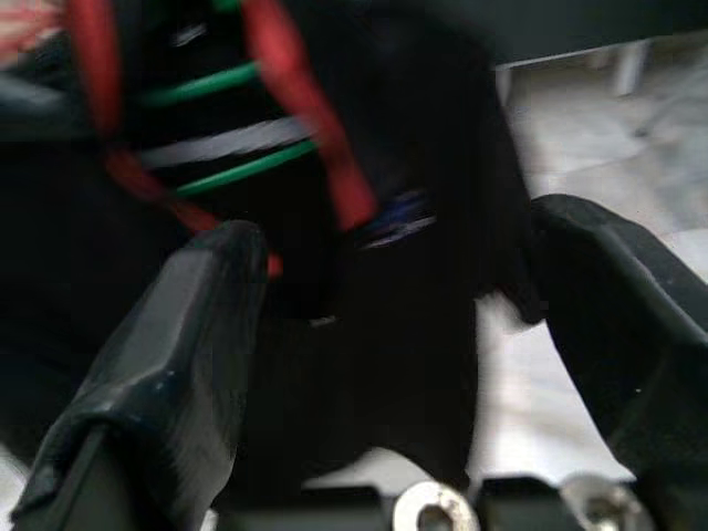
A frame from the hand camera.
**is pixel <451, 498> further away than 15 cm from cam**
No

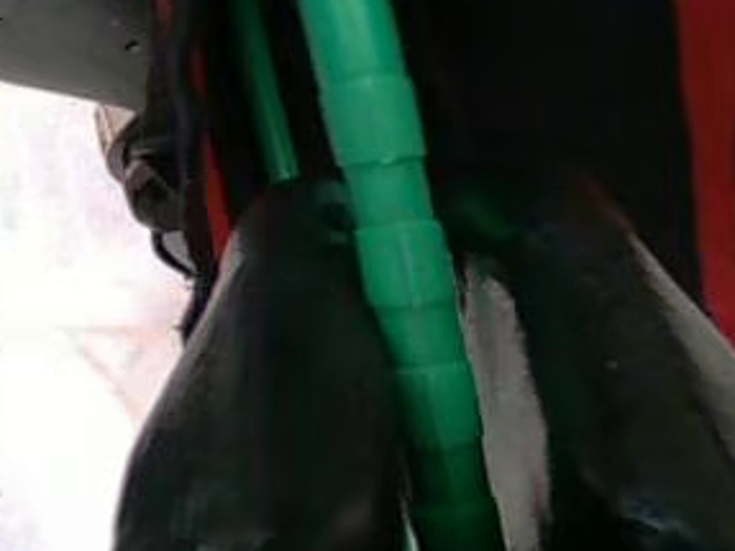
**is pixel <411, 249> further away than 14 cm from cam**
No

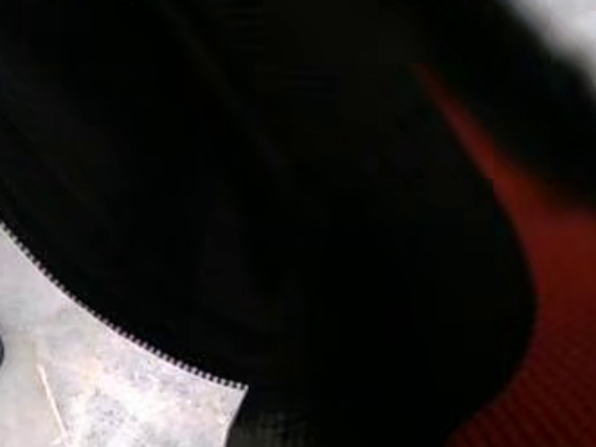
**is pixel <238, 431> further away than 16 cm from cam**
No

